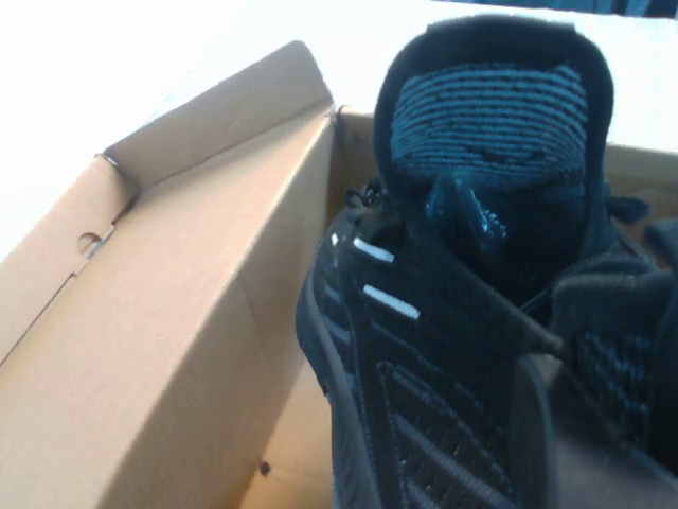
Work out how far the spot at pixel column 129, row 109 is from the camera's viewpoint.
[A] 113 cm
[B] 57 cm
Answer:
B
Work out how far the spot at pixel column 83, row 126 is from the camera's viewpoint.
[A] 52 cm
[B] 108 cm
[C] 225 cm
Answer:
A
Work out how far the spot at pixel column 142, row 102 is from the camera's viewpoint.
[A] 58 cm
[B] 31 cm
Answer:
A
